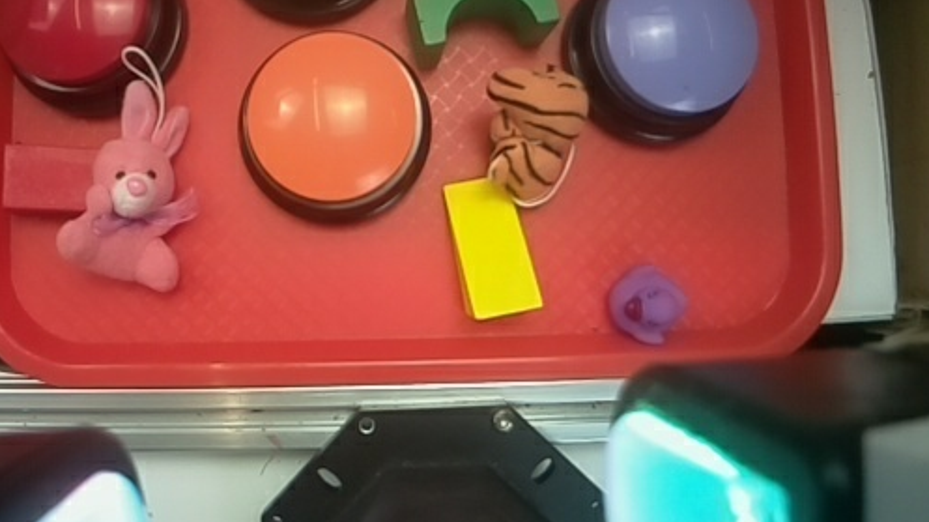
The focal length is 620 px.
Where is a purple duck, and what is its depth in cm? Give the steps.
Position in the image: (649, 302)
Endpoints: (618, 280), (672, 329)
Size in pixels = sqrt((672 - 618)**2 + (329 - 280)**2) = 73 px
Real size ~ 3.3 cm
Depth = focal length * real size / size in pixels = 620 * 3.3 / 73 = 28.0 cm
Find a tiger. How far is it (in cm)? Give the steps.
Position in the image: (537, 128)
Endpoints: (537, 70), (537, 204)
Size in pixels = 204 - 70 = 134 px
Real size ~ 5.9 cm
Depth = focal length * real size / size in pixels = 620 * 5.9 / 134 = 27.3 cm
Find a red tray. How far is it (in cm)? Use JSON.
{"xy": [25, 330], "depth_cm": 28.2}
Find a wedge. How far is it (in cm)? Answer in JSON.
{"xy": [490, 249], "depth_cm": 27.8}
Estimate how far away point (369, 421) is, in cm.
27.6
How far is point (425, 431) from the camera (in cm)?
27.4
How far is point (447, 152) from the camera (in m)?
0.291
